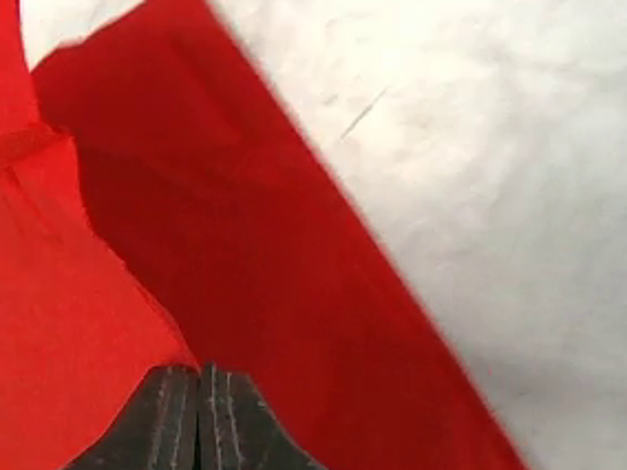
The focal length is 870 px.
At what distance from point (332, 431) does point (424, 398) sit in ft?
0.102

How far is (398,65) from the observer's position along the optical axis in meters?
0.275

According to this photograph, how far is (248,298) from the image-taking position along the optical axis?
28.2 cm

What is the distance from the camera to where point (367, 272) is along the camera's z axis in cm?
27.8

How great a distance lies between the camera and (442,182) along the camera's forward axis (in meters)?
0.274

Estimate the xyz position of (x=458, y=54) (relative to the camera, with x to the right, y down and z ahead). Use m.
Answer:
(0.043, -0.054, 0.272)

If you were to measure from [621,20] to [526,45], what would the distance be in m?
0.026

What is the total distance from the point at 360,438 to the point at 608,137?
0.383 ft

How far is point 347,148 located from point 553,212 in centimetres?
6.4

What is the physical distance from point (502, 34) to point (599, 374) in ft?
0.346

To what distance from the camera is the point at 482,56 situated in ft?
0.890

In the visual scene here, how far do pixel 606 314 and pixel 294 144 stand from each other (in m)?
0.107

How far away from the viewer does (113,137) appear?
287 mm

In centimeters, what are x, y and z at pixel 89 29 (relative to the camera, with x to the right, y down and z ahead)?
(-7.6, -7.0, 29.1)

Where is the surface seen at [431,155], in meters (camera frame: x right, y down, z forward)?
(0.035, -0.024, 0.275)

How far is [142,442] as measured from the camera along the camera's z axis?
0.101 m

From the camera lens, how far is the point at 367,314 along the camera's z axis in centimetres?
27.8

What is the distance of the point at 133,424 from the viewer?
0.353 feet
